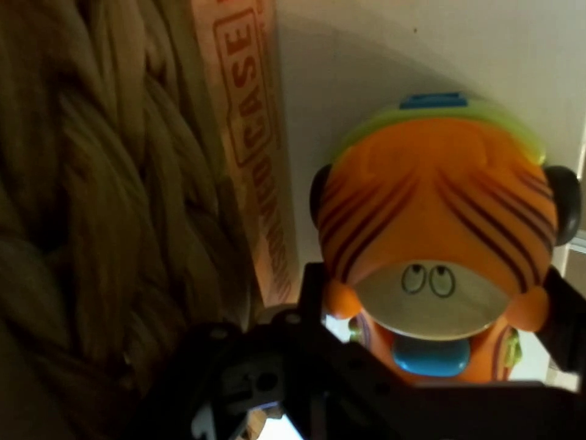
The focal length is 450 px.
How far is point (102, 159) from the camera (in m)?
0.087
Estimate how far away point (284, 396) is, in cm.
11.8
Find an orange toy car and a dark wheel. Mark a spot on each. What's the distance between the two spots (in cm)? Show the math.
Orange toy car: at (445, 214), depth: about 13.1 cm
Dark wheel: at (562, 178), depth: about 15.3 cm
Difference in the image plane: about 4.6 cm
Depth difference = 15.3 - 13.1 = 2.2 cm
Distance = sqrt(difference in the image plane^2 + depth difference^2) = sqrt(4.6^2 + 2.2^2) = 5.1 cm
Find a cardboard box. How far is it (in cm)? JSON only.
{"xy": [234, 22], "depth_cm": 14.0}
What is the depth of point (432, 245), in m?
0.131
